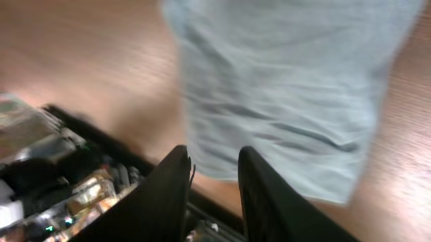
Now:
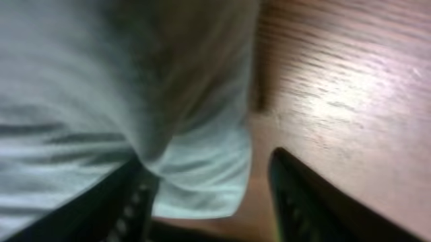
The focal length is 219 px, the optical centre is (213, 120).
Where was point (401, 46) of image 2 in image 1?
out of view
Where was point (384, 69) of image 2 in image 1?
out of view
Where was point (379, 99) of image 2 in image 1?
out of view
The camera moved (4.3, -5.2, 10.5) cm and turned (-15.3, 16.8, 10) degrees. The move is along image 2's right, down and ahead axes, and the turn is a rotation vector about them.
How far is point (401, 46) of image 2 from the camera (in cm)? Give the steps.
In image 1: out of view, so can't triangulate
Depth ≈ 6.8 cm
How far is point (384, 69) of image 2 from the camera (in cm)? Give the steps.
In image 1: out of view, so can't triangulate
Depth ≈ 7.4 cm
